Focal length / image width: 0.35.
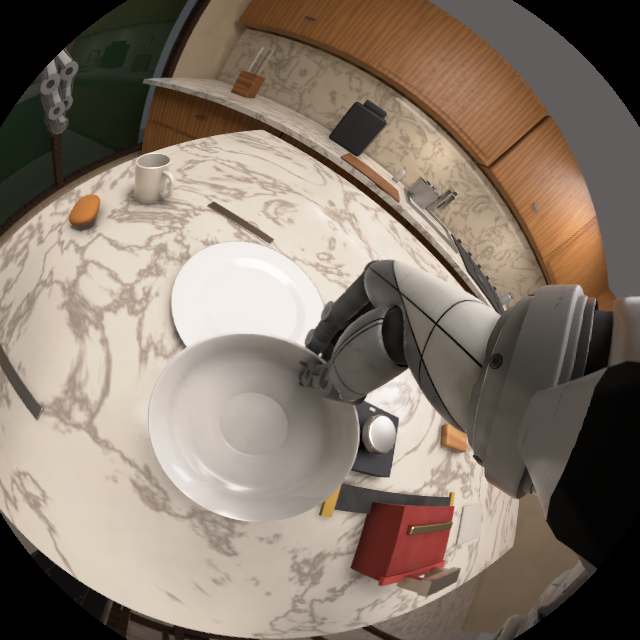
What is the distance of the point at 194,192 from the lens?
421 mm

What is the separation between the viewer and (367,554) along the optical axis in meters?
0.216

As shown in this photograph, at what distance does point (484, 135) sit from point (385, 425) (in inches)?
87.81

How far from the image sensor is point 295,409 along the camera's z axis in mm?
200

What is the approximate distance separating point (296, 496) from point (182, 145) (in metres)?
0.914

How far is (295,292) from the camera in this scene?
42.9 centimetres

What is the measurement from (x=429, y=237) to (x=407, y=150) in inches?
42.70

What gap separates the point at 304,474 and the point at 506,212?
2713 millimetres

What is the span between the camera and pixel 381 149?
1624 millimetres

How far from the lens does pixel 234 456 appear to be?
7.20 inches

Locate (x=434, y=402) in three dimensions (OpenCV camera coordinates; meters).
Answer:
(0.037, 0.027, 0.063)

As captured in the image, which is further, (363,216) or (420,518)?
(363,216)

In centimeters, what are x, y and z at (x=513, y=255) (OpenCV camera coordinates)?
(224.4, -74.8, 185.3)

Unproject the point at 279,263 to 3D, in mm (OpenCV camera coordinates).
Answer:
(-81, -113, 437)

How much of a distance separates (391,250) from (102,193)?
937 millimetres

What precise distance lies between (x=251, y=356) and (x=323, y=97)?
238.4cm

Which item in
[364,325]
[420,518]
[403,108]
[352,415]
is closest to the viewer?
[364,325]

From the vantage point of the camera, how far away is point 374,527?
252 mm

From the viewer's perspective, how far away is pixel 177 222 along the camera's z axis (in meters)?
0.361

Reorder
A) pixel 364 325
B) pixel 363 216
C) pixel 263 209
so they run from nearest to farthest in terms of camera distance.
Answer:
pixel 364 325 < pixel 263 209 < pixel 363 216

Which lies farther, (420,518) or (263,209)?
(263,209)

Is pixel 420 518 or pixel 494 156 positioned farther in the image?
pixel 494 156

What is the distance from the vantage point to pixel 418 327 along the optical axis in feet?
0.231
